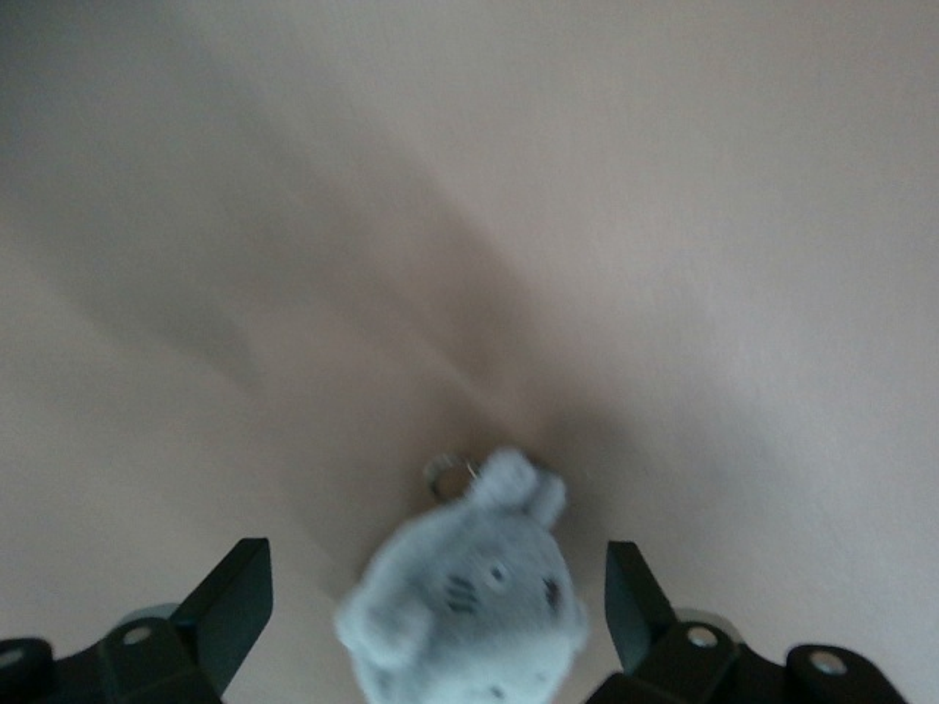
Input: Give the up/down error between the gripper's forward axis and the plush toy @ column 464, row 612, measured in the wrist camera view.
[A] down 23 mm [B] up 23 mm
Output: A
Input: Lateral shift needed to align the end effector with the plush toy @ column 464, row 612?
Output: Right 7 mm.
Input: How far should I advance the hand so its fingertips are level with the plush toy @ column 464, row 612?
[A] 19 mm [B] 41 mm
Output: A
